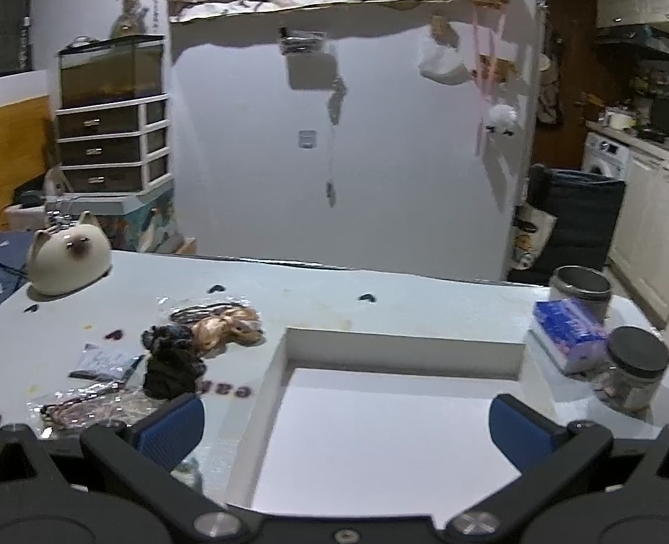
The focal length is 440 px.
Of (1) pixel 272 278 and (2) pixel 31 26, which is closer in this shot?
(1) pixel 272 278

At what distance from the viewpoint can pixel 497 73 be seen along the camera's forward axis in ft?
3.730

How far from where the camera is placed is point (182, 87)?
1312 millimetres

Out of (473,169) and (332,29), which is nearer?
(332,29)

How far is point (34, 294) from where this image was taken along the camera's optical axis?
71.3 cm

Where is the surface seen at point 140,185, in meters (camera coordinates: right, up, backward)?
(-0.595, 0.268, -1.247)

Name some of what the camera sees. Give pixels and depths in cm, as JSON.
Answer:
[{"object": "tray", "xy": [389, 411], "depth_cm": 49.6}, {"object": "dark-lidded jar", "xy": [631, 367], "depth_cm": 44.9}, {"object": "metal tin", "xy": [578, 290], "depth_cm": 64.3}, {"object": "black scrunchie", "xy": [172, 373], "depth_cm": 48.3}, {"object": "tissue pack", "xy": [569, 334], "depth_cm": 54.9}]

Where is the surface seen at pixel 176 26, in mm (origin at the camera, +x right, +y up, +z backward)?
(-517, 802, -1212)

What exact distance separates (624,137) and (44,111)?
3110 millimetres

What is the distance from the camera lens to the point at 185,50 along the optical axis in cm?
125.1

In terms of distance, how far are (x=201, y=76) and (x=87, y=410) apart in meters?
1.172

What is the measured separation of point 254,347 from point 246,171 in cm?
93.7

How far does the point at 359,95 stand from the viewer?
1.258m

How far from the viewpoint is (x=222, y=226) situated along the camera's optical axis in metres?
1.517

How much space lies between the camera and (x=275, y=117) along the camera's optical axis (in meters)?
1.326

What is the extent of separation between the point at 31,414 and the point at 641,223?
280.6cm

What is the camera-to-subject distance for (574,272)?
2.345ft

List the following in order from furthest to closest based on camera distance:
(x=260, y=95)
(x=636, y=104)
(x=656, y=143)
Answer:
1. (x=636, y=104)
2. (x=656, y=143)
3. (x=260, y=95)
